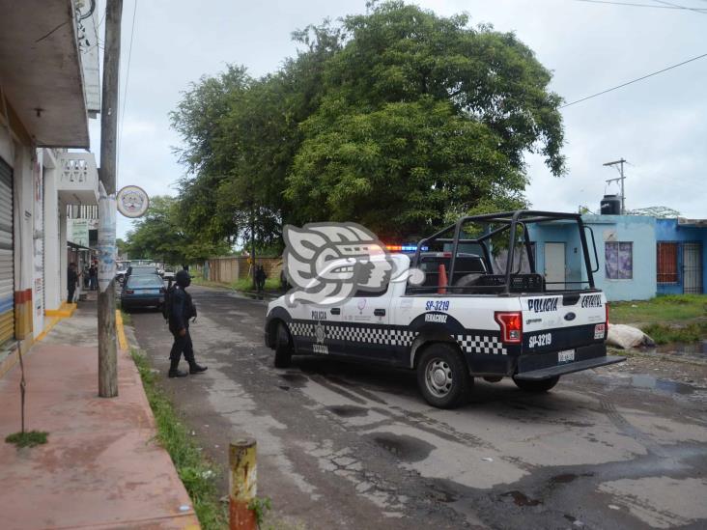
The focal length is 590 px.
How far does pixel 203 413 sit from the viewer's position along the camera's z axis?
6945mm

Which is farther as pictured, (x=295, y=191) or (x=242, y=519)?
(x=295, y=191)

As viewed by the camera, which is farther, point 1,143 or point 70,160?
point 70,160

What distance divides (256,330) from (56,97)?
842 centimetres

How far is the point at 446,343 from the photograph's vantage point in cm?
693

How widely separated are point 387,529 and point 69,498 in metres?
2.21

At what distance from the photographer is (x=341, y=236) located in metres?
15.1

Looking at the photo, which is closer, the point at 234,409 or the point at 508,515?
the point at 508,515

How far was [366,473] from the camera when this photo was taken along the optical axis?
4938mm

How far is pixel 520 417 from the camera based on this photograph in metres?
6.70

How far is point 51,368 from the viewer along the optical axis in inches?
345

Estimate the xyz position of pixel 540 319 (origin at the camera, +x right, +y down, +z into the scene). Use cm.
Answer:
(203, 59, 639)

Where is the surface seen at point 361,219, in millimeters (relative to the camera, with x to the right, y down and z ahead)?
(245, -1356, 17609)

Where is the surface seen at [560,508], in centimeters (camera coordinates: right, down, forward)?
(147, 173, 418)

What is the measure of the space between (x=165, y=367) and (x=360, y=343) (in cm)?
392

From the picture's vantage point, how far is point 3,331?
29.1 ft

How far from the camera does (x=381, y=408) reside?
7098 millimetres

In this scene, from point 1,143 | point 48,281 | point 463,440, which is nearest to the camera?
point 463,440

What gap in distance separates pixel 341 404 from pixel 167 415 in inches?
82.5

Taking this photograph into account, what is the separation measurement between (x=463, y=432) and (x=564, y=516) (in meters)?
2.06

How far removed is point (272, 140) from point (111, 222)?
15.2 metres

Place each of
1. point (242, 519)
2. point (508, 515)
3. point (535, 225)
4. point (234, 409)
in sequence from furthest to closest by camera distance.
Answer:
point (535, 225) → point (234, 409) → point (508, 515) → point (242, 519)

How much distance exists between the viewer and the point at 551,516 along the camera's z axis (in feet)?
13.3
